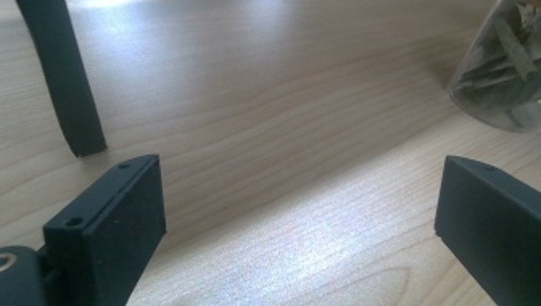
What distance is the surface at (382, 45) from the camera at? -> ~27.5 cm
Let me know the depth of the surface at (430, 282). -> ~13.9 cm
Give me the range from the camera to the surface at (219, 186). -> ~16.0 cm
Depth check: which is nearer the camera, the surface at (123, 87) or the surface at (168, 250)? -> The surface at (168, 250)
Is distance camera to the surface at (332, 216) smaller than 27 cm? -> Yes
